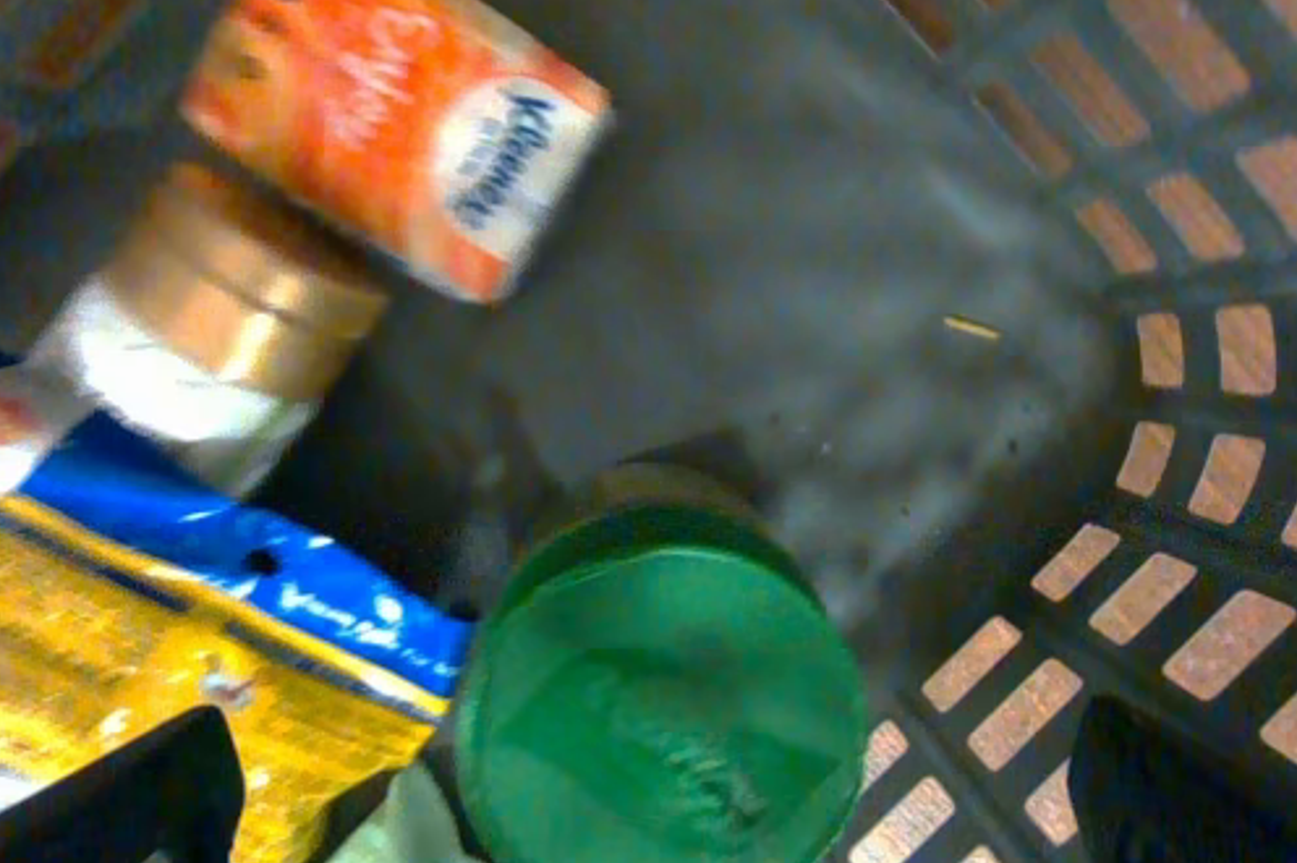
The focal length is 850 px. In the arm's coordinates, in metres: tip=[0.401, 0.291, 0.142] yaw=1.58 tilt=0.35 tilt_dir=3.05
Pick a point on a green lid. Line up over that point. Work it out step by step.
Green lid: at (662, 723)
Going straight down, the gripper lands at: (646, 639)
Offset right in the image ~ 0.002 m
Offset up in the image ~ -0.014 m
Image right, in the arm's axes = (cos(yaw), sin(yaw)) = (cos(1.58), sin(1.58)) = (-0.009, 1.000)
Image up, in the arm's axes = (-sin(yaw), cos(yaw)) = (-1.000, -0.009)
Move = offset right * image right + offset up * image up = 0.002 * (-0.009, 1.000) + (-0.014) * (-1.000, -0.009) = (0.014, 0.002) m
Goal = tip + move = (0.401, 0.291) + (0.014, 0.002) = (0.415, 0.293) m
Length of the move = sqrt(0.014**2 + 0.002**2) = 0.014 m
Lined up to begin with (within 0.02 m)? 0.014 < 0.02, so yes
